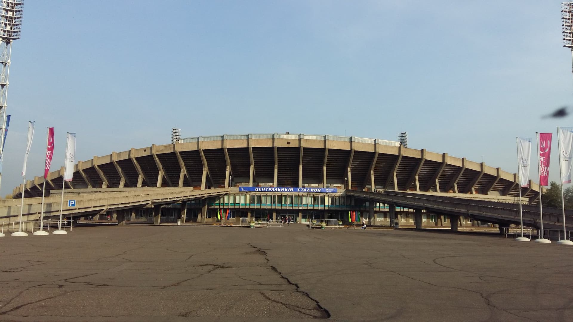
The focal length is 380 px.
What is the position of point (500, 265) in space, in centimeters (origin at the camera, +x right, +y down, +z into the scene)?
(804, 392, 1447)

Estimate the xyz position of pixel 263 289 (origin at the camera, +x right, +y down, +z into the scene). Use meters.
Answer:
(-0.56, 3.10, 9.27)

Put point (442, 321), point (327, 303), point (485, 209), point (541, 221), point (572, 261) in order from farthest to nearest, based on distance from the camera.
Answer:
point (485, 209) → point (541, 221) → point (572, 261) → point (327, 303) → point (442, 321)

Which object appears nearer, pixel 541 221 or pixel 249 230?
pixel 541 221

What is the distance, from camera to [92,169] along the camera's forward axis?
7894cm

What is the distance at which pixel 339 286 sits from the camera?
9.83 metres

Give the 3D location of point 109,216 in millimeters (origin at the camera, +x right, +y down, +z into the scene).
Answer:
(-34802, 10918, 75500)

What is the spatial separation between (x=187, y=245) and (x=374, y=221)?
185ft

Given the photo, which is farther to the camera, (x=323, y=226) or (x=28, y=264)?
(x=323, y=226)

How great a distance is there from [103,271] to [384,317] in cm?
875

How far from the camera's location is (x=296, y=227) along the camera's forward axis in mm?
48281

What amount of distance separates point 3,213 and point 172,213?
47950mm

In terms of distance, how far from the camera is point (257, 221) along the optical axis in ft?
221

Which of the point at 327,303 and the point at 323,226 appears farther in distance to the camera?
the point at 323,226

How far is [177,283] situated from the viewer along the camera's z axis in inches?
388

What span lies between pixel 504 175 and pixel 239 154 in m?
54.3

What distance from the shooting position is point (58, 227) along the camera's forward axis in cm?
3084

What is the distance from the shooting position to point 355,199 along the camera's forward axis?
71938 millimetres

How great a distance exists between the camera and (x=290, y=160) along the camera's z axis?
73.6m

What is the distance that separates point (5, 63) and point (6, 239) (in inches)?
1960

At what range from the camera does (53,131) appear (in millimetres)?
30922

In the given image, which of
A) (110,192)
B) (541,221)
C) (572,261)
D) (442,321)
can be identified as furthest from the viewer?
(110,192)

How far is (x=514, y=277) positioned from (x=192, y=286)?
370 inches
